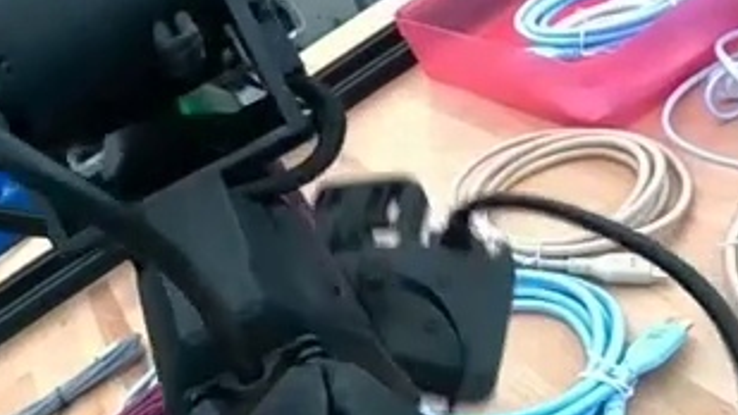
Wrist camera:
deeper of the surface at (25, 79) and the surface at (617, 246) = the surface at (617, 246)
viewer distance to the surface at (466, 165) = 615 mm
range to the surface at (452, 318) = 260 mm
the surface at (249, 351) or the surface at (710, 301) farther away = the surface at (710, 301)
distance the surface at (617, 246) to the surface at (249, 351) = 362 mm
